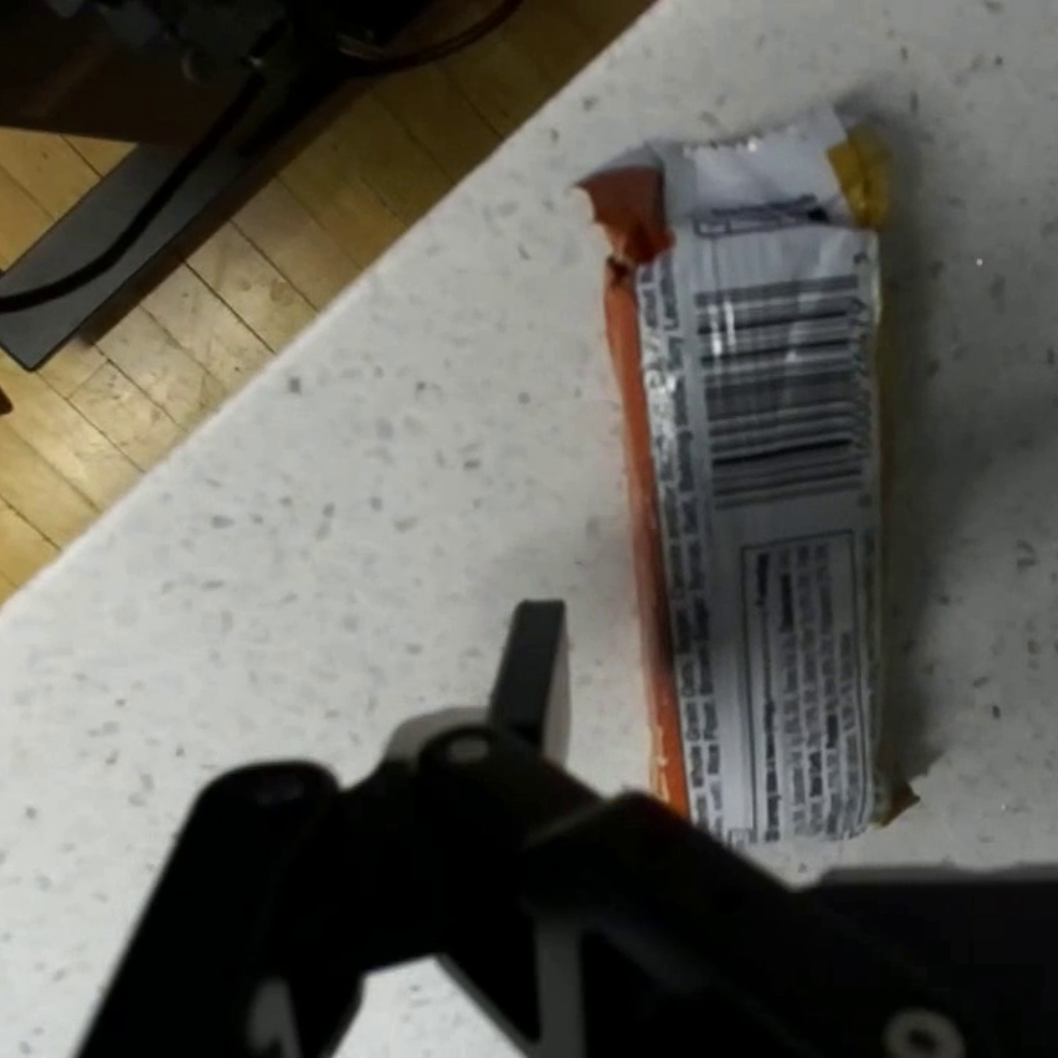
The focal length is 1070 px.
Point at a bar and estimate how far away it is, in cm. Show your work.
Location: (776, 513)
Endpoints: (729, 138), (815, 841)
Size in pixels = √((815 − 729)² + (841 − 138)²) = 708 px
True size ≈ 11.3 cm
Distance = focal length × true size ÷ size in pixels = 1070 × 11.3 ÷ 708 = 17.1 cm
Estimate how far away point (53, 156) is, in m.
0.962
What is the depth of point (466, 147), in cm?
100.2
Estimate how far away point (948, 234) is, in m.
0.176
